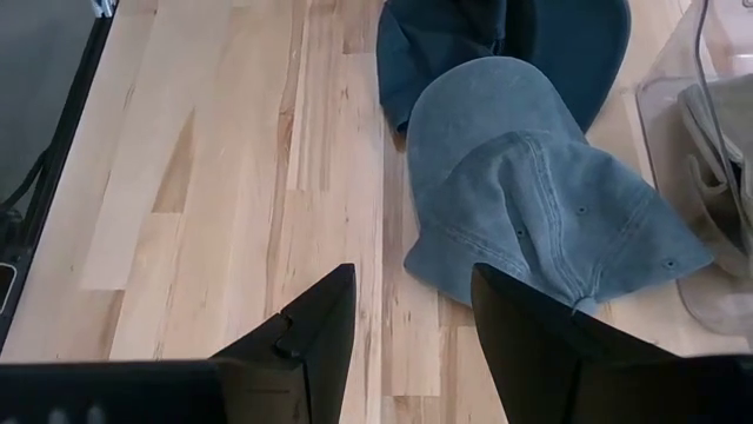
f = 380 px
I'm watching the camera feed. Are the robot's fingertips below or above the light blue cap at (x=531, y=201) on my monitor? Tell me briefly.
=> The robot's fingertips appear below the light blue cap at (x=531, y=201) in the photo.
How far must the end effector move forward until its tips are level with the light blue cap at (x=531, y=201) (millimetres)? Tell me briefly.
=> Around 161 mm forward.
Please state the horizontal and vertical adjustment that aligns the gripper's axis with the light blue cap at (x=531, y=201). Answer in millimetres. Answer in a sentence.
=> Shift 95 mm right and 32 mm down.
